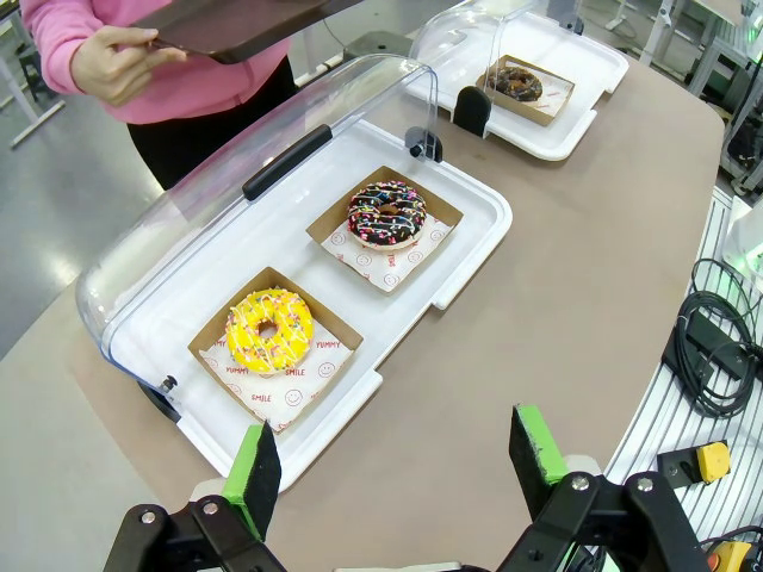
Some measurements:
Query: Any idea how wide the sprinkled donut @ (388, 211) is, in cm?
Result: 9.0cm
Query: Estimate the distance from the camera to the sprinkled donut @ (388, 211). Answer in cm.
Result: 49.6cm
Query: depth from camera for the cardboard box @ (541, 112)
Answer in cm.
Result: 60.4cm
